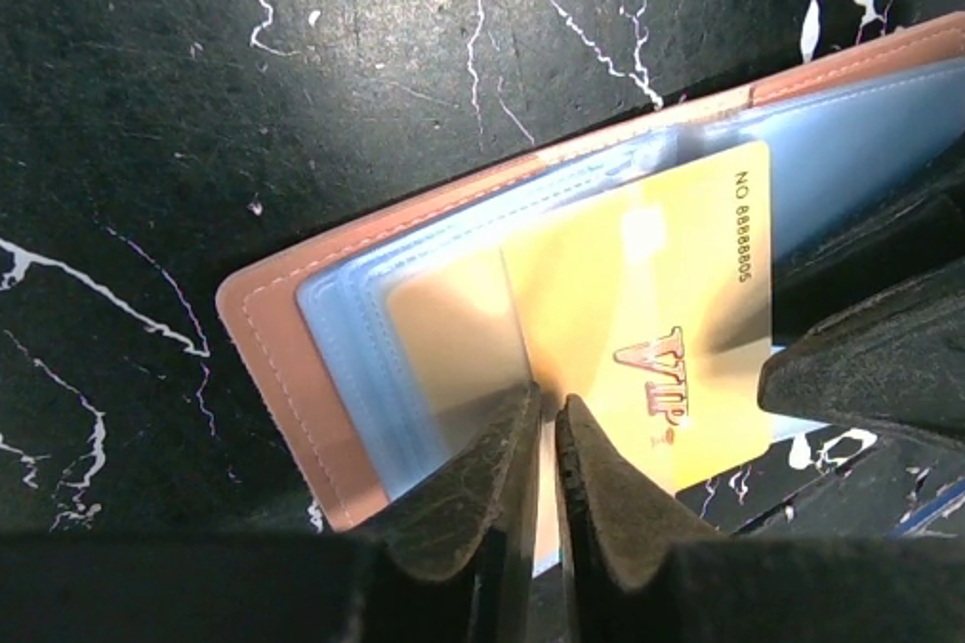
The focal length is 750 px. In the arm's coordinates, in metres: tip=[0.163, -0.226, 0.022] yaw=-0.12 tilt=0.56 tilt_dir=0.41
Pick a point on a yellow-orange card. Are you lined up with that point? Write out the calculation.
Yellow-orange card: pixel (645, 275)
Spot straight below the gripper: (519, 374)
Error right in the picture ≈ 0.021 m
Error up in the picture ≈ 0.025 m
Picture right, in the arm's axes = (cos(yaw), sin(yaw)) = (cos(-0.12), sin(-0.12)) = (0.993, -0.120)
Picture up, in the arm's axes = (-sin(yaw), cos(yaw)) = (0.120, 0.993)
Move = error right × picture right + error up × picture up = 0.021 × (0.993, -0.120) + 0.025 × (0.120, 0.993) = (0.024, 0.022) m
Goal = tip + move = (0.163, -0.226) + (0.024, 0.022) = (0.187, -0.204) m
Distance to move = √(0.024² + 0.022²) = 0.033 m
Lined up (within 0.02 m)? 0.033 ≥ 0.02, so no
